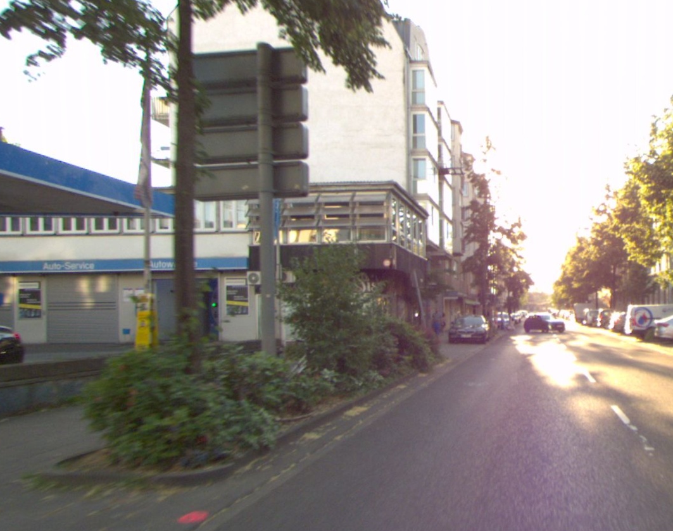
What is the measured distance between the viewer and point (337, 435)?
26.8 ft

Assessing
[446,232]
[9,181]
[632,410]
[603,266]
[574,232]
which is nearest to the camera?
[632,410]

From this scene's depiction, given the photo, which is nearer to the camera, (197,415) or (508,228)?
(197,415)

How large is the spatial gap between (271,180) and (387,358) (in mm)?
4740

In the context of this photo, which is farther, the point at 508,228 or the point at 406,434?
the point at 508,228

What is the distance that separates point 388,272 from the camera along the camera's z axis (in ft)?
97.2

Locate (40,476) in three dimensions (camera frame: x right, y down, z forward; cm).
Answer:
(-272, 214, 685)

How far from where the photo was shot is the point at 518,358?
747 inches

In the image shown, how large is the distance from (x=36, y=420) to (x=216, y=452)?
5.33m

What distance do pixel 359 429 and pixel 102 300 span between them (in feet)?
82.1

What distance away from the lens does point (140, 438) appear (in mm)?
6062

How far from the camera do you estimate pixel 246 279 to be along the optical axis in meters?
29.2

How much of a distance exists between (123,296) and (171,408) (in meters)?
25.6

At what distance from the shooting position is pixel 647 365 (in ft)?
48.8

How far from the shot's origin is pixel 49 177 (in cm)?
1509

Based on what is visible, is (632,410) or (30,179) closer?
(632,410)

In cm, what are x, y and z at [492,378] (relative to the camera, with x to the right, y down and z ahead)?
(382, 277, 1366)

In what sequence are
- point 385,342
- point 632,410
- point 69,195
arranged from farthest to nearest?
1. point 69,195
2. point 385,342
3. point 632,410

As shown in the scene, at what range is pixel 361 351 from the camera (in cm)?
1041

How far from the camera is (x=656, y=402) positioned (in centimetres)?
873

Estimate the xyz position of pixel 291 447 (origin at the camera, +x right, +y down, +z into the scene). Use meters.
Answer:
(-0.43, 2.16, 7.20)

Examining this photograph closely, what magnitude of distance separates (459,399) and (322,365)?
8.83 ft

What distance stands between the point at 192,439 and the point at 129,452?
51cm
